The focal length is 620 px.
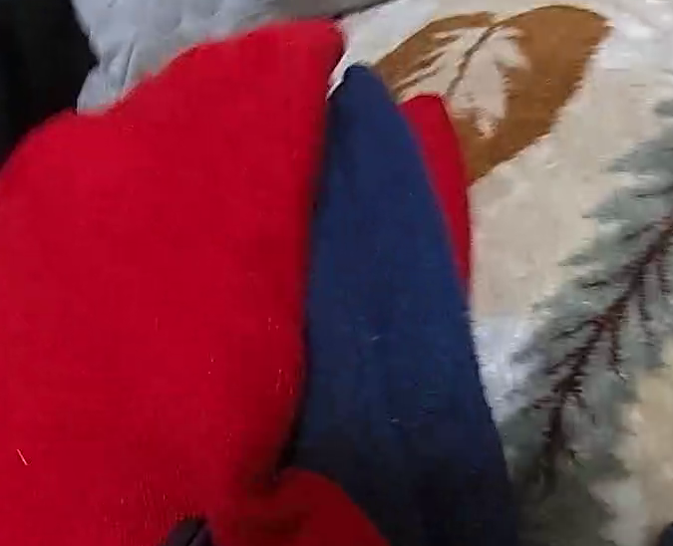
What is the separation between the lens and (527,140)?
0.186 metres

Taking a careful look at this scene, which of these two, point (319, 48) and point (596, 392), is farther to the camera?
point (319, 48)

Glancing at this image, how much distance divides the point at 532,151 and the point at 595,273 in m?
0.055

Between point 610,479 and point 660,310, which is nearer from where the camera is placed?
point 610,479

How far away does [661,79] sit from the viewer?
17.4 cm

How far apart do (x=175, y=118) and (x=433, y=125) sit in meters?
0.082

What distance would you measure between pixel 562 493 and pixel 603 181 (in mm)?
92

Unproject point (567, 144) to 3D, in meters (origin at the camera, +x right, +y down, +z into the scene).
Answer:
(0.069, -0.041, 0.176)

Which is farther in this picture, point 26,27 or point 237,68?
point 26,27

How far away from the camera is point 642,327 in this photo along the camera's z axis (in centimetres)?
12.6

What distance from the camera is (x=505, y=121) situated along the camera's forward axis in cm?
19.8

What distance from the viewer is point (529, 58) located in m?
0.214

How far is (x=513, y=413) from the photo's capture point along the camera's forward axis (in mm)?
126

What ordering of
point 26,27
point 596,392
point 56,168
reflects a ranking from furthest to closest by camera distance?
point 26,27 → point 56,168 → point 596,392

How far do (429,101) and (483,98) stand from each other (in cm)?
2.2

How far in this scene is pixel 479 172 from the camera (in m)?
0.187

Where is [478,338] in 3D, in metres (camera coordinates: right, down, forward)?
(0.034, 0.016, 0.145)

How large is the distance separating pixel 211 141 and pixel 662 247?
0.406 feet

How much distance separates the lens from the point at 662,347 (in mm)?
120

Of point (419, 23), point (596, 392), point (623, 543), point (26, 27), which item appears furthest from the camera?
point (26, 27)

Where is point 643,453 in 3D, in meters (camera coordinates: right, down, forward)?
(0.060, 0.035, 0.106)

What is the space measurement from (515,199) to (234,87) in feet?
0.297

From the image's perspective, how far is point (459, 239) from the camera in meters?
0.167
